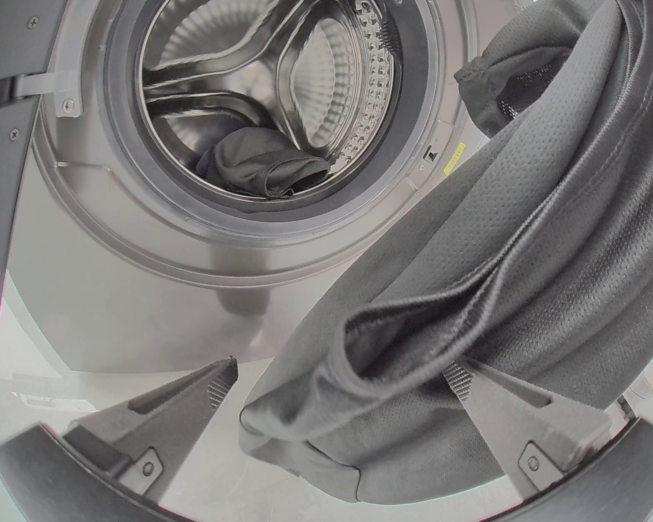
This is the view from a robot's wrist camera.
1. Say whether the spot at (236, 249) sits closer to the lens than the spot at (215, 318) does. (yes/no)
Yes
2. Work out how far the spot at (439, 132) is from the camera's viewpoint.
The camera is 9 in from the spot at (439, 132).
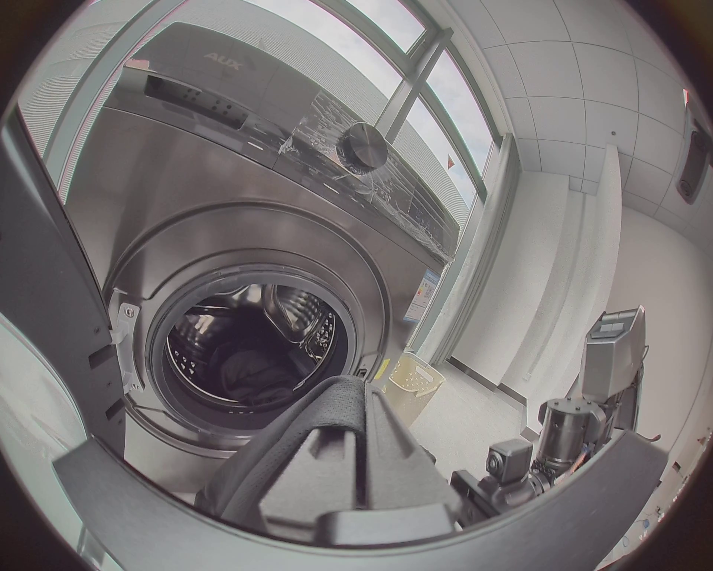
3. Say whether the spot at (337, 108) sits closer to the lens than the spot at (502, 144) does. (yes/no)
Yes
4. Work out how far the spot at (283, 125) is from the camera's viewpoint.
The camera is 6 in from the spot at (283, 125).
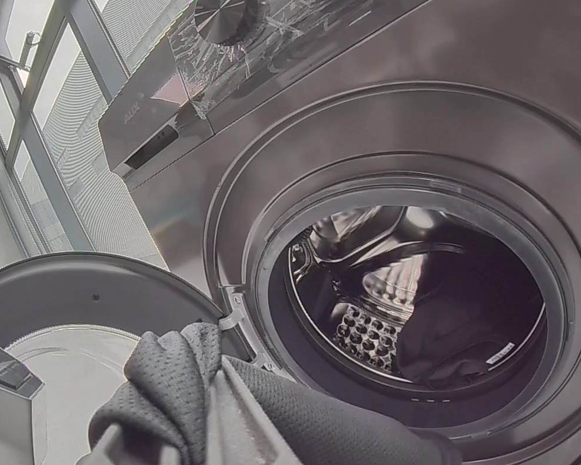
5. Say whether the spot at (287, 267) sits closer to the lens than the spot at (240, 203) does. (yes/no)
No
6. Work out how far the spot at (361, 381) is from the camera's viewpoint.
The camera is 17 in from the spot at (361, 381).
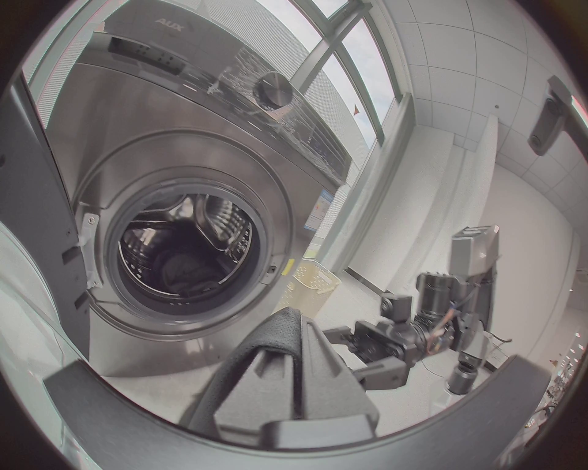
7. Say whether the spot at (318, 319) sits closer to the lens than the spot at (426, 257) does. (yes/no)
Yes
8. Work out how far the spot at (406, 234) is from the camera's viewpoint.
The camera is 80 in from the spot at (406, 234).
